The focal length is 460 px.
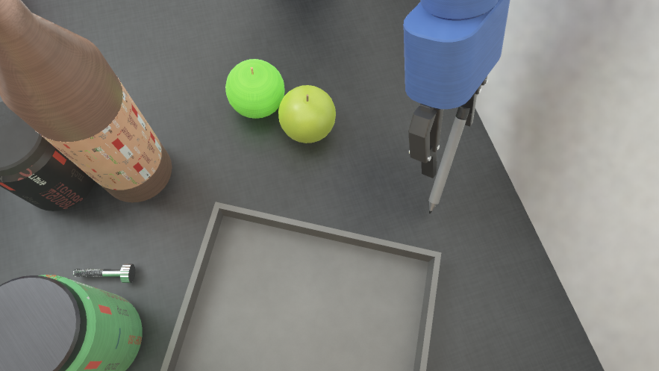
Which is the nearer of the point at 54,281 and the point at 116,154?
the point at 54,281

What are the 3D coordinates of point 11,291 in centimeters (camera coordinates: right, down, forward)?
(-23.2, 7.7, 33.2)

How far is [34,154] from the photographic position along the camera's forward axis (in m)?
0.398

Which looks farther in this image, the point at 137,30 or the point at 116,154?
the point at 137,30

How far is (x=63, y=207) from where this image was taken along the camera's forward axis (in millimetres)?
480

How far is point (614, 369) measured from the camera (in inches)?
17.64

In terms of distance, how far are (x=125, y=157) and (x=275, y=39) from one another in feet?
0.862

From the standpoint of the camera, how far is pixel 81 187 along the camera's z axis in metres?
0.477

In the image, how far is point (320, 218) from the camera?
50.3 cm

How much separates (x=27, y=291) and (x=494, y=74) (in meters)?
0.483

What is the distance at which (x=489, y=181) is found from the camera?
20.86 inches

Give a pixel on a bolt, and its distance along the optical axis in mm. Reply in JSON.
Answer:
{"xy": [122, 273], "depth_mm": 452}

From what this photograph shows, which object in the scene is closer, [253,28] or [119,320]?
[119,320]

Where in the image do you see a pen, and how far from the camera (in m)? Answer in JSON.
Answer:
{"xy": [448, 156], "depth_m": 0.458}

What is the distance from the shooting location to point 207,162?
1.704 feet

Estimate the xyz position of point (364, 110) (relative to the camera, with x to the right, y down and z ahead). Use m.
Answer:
(0.043, -0.092, 0.555)

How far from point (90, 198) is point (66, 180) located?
0.169 feet

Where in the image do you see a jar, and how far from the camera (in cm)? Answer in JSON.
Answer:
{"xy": [33, 165], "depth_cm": 40.7}

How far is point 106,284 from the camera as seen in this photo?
0.466 m

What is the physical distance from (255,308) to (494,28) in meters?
0.336
